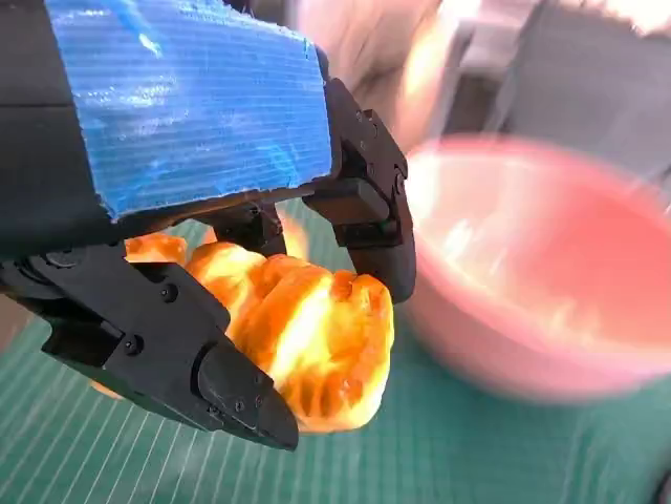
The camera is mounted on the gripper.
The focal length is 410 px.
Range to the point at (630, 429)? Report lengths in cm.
26.1 centimeters
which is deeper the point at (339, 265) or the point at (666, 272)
the point at (339, 265)
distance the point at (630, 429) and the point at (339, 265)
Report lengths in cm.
23.2 centimeters
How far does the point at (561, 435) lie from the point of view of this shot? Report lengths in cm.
25.2 centimeters
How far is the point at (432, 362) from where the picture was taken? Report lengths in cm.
28.4 centimeters
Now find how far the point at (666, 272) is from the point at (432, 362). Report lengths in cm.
15.9 centimeters
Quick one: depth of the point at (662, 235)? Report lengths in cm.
27.2 centimeters
